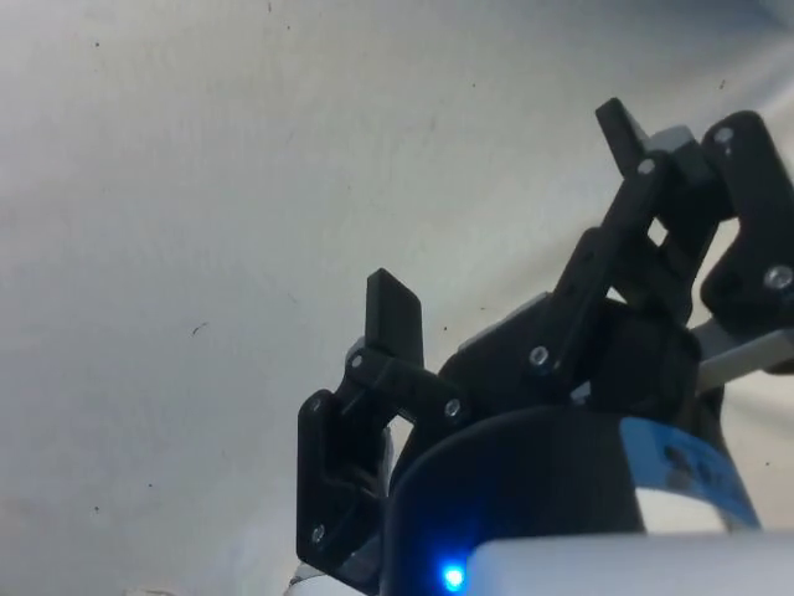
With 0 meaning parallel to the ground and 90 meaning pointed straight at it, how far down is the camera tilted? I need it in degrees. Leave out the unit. 62
